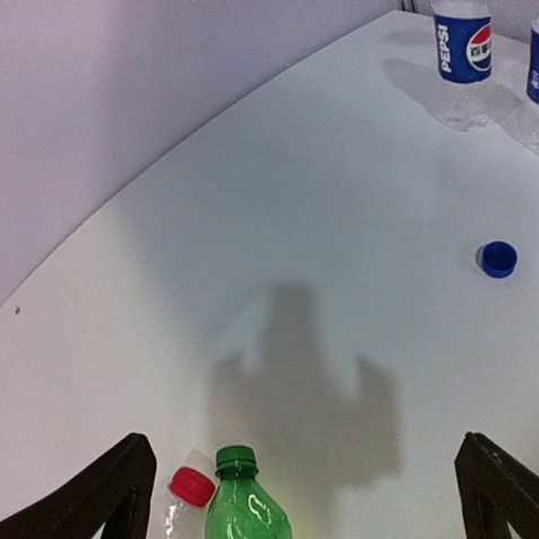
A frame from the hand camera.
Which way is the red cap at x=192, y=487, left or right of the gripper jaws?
left
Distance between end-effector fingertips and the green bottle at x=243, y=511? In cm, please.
17.1 cm
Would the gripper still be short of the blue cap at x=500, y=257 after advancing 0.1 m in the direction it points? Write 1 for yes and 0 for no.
1
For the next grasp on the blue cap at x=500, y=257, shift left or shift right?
right
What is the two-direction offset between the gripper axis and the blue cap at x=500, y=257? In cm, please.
16.3 cm to the right and 3.1 cm down
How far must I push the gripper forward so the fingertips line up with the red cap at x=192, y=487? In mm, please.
81 mm
